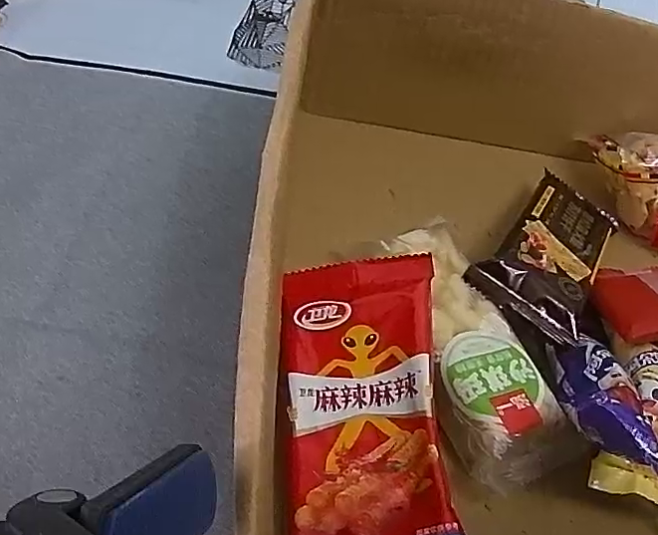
Operator: Can you see the red spicy-strip packet?
Robot: yep
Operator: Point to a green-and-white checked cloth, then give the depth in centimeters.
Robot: There isn't a green-and-white checked cloth in this view.
Operator: Measure how far the spot at (389, 301) and the spot at (93, 130) are from each other. Roughly is fine. Tell me briefly.
Robot: ~23 centimetres
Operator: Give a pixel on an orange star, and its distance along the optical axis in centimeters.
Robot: I don't see an orange star.
Operator: What is the distance between the camera and the green-labelled rice-cracker pack? Roughly is fine. Tell me briefly.
Robot: It's 27 centimetres away.
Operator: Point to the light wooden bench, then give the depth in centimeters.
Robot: I don't see a light wooden bench.
